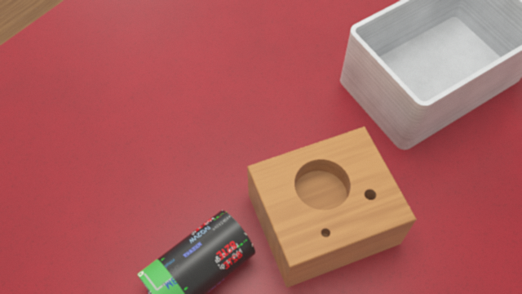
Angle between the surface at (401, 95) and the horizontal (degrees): 90°
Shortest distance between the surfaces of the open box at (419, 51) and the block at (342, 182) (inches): 1.2 inches
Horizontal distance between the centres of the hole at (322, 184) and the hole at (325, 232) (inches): 1.2 inches
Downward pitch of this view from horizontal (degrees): 60°
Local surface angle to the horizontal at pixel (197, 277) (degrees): 39°
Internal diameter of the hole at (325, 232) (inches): 0.2 inches
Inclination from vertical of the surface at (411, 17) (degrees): 0°
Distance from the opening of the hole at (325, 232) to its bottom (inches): 0.3 inches
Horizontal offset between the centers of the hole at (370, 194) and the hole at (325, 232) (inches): 1.4 inches
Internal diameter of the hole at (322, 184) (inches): 1.3 inches
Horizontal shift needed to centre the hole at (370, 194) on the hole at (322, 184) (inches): 1.1 inches
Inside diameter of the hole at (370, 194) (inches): 0.3 inches
